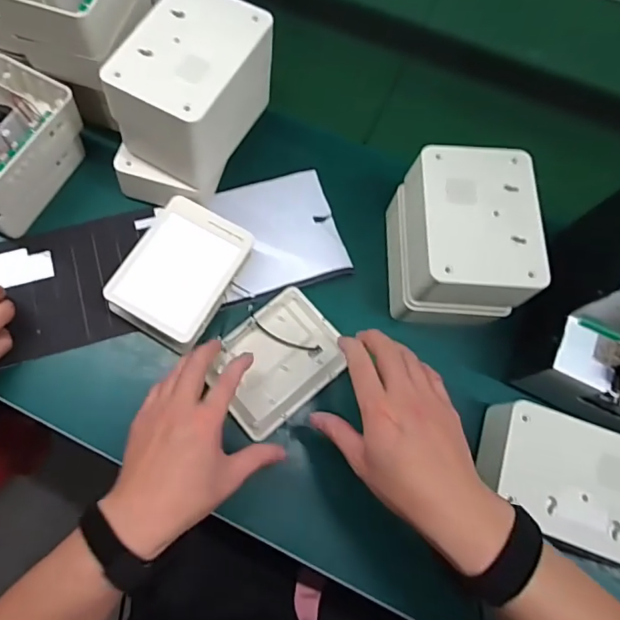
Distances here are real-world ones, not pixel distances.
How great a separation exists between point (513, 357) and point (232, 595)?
388 mm

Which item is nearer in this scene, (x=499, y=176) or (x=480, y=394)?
(x=499, y=176)

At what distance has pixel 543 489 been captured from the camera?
0.456 m

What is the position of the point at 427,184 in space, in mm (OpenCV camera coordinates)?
(102, -117, 468)

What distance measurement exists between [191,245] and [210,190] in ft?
0.257

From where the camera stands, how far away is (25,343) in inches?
18.43

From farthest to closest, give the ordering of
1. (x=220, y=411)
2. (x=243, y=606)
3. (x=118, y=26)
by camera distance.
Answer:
(x=243, y=606)
(x=118, y=26)
(x=220, y=411)

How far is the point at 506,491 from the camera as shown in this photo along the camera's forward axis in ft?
1.484

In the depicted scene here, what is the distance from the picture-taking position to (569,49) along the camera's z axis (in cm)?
73.3

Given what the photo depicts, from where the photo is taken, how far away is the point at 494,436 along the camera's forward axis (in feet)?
1.583

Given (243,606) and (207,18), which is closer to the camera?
(207,18)

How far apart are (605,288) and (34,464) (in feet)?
3.792

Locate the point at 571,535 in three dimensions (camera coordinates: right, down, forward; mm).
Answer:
(205, 180, 447)

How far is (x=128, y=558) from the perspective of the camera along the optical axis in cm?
33.7

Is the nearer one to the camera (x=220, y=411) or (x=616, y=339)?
(x=220, y=411)

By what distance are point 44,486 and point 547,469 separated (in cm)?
108.0

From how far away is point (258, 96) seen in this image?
1.619 feet

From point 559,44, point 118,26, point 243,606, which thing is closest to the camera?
point 118,26

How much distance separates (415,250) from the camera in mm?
481

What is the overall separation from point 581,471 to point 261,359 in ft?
0.950

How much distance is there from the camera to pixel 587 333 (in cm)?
47.2

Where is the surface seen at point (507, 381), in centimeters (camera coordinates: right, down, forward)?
(19.4, 7.0, 54.6)

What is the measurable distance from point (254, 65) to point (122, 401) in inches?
13.57
